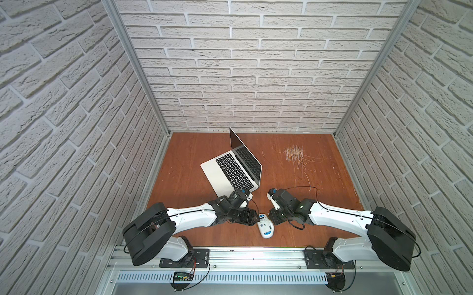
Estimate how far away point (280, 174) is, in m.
1.03
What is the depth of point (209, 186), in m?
0.97
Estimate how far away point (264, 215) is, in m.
0.85
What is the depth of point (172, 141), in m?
1.20
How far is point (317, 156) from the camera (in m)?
1.11
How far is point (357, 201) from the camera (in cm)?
92.5
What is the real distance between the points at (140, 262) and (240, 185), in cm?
59.2
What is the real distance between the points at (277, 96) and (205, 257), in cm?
90.3
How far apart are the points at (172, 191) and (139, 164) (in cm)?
22.6
